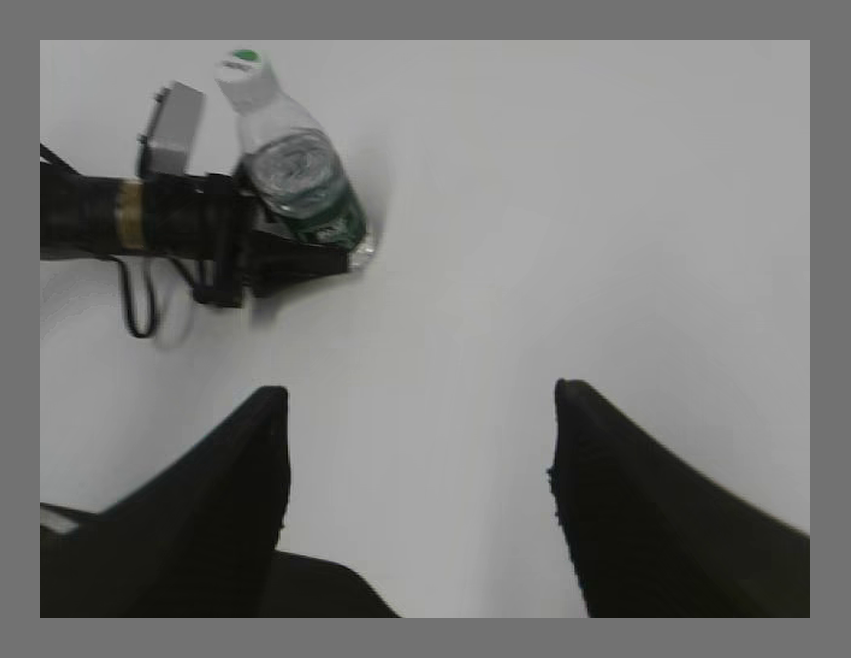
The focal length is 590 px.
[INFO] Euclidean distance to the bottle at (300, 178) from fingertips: 29 centimetres
